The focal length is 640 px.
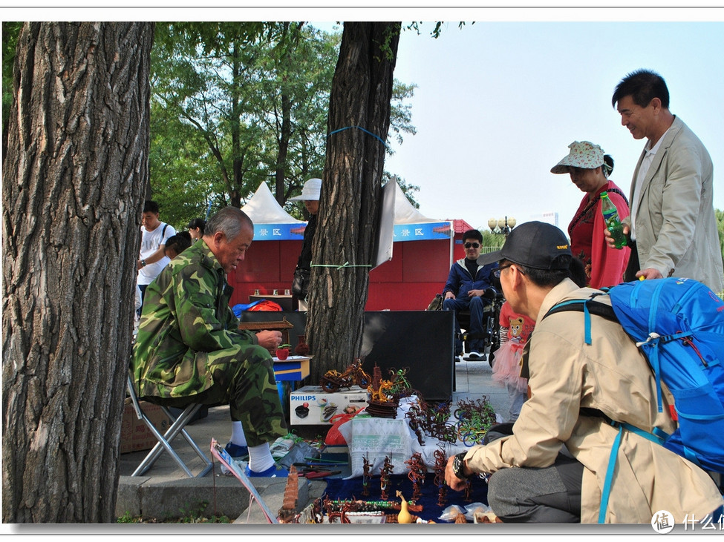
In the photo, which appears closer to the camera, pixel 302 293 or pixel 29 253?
pixel 29 253

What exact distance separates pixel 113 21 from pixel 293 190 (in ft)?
72.8

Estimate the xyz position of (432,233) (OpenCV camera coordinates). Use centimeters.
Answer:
(184, -99, 1657)

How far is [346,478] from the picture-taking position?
388cm

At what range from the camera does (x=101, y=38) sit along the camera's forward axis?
244 cm

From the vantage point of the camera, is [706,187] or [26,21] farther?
[706,187]

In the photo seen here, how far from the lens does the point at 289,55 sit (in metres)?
8.55

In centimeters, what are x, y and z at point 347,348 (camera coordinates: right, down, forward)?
(-11, 63, 521)

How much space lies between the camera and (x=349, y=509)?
9.88 feet

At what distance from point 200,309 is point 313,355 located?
1.64 meters

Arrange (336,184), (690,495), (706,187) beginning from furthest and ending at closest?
(336,184)
(706,187)
(690,495)

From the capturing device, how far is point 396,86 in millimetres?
28191

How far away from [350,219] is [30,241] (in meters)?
3.07

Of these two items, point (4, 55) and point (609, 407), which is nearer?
point (609, 407)

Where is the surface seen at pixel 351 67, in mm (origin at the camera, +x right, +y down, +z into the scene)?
(-86, -1703, 5339)

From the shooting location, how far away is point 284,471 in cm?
398

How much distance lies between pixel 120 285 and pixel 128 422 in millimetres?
2333

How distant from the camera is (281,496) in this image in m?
3.22

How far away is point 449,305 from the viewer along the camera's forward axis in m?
7.90

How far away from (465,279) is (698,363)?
603 centimetres

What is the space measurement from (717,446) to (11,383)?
2446mm

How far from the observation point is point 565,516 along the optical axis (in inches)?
88.4

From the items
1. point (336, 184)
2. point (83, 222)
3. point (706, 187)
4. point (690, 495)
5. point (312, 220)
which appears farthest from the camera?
point (312, 220)
